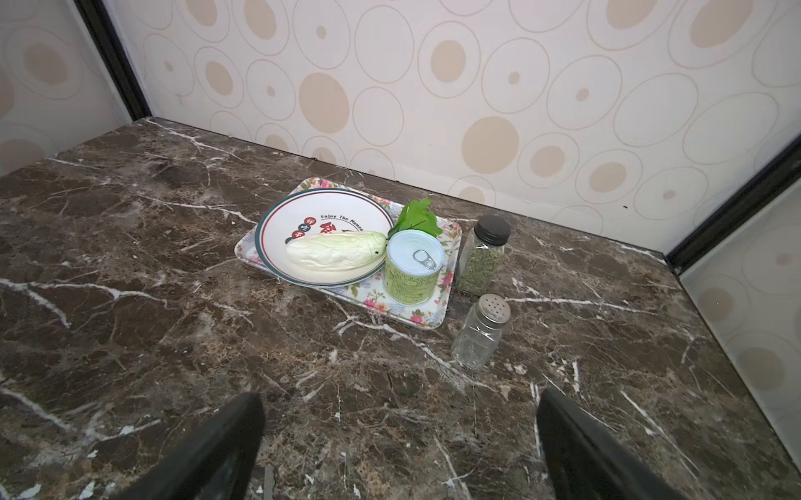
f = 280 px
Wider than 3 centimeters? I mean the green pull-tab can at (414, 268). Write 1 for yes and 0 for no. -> 1
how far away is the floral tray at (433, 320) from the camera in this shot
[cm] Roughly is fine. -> 36
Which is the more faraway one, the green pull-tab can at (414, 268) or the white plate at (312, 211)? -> white plate
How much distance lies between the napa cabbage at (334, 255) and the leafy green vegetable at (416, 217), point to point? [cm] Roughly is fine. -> 12
